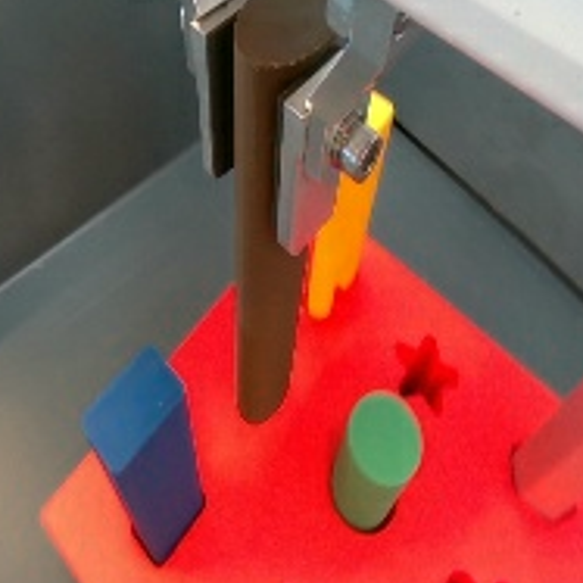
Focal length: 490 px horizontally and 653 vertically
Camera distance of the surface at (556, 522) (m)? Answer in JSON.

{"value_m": 0.263}

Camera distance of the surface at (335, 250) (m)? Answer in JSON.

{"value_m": 0.271}

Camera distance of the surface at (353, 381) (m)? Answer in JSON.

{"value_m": 0.286}

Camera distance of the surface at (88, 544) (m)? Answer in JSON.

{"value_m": 0.234}

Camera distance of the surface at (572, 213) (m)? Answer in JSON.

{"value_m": 0.386}

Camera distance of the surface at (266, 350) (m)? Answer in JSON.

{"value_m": 0.204}

